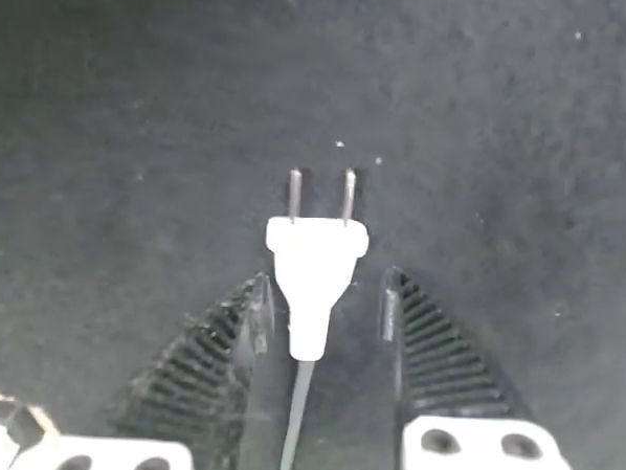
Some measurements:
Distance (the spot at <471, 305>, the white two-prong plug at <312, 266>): 48 millimetres
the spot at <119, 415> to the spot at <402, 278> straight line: 72 millimetres
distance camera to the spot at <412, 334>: 102 millimetres
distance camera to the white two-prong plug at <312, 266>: 113 millimetres
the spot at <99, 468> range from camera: 71 millimetres
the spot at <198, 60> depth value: 101 millimetres
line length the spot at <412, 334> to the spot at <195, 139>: 65 millimetres
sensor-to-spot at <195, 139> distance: 107 millimetres
